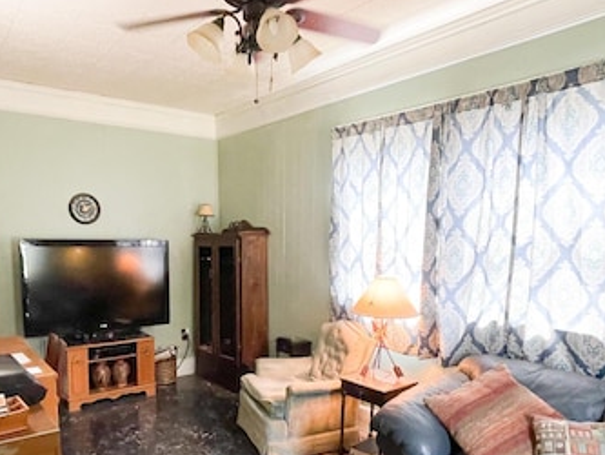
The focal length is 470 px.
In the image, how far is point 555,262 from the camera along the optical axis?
2.49 meters

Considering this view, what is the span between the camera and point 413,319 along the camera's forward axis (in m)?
3.08

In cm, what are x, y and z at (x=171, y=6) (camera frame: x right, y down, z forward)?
(-72, -115, 272)

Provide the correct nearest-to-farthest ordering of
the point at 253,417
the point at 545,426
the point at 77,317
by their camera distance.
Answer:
the point at 545,426 → the point at 253,417 → the point at 77,317

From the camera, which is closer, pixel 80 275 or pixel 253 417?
pixel 253 417

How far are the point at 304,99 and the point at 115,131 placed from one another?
185cm

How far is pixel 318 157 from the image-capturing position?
13.0ft

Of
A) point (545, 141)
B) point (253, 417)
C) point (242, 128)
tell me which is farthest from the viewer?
point (242, 128)

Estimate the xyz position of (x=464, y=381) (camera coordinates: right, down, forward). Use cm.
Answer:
(85, 83, 248)

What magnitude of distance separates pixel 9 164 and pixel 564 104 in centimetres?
402

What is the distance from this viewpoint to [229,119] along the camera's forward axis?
4987 millimetres

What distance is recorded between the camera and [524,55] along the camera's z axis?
9.05 feet

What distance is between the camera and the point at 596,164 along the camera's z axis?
2418 millimetres

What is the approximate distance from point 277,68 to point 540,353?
2.64 m

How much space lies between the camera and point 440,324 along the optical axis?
9.50 feet

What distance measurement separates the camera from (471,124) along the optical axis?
2.89 m

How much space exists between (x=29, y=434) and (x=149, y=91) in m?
3.29

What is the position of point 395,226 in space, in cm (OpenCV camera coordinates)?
(61, 2, 325)

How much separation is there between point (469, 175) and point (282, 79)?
1797mm

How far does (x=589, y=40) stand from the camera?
8.30 feet

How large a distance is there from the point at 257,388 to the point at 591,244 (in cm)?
209

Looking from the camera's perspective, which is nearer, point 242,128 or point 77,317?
point 77,317

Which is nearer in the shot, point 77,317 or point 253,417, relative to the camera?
point 253,417
